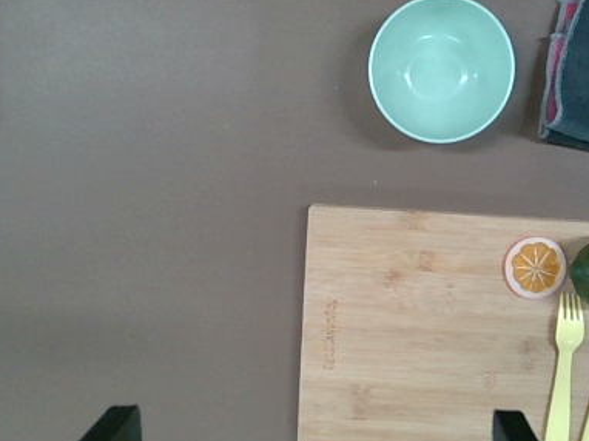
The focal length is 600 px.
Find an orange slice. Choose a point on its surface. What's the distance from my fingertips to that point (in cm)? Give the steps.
Where the fingertips would meet: at (322, 424), depth ~ 16.4 cm
Orange slice: at (534, 259), depth ~ 54.4 cm
Forward = object depth - fingertip depth = 54.4 - 16.4 = 38.0 cm
Right of the fingertips ~ 16.8 cm
Down from the fingertips ~ -1.2 cm
Straight-line distance = sqrt(forward**2 + right**2 + down**2) = sqrt(38.0**2 + 16.8**2 + (-1.2)**2) = 41.6 cm
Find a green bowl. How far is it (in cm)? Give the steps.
Position in the image: (441, 62)
Edge pixels: (369, 68), (514, 68)
Size in pixels = 514 - 369 = 145 px
Actual size ~ 12.0 cm
Distance = focal length * actual size / size in pixels = 600 * 12.0 / 145 = 49.7 cm
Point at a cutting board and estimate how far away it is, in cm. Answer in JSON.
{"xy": [421, 343], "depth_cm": 56.0}
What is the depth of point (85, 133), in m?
0.552
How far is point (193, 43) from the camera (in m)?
0.540
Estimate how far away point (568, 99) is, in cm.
51.2
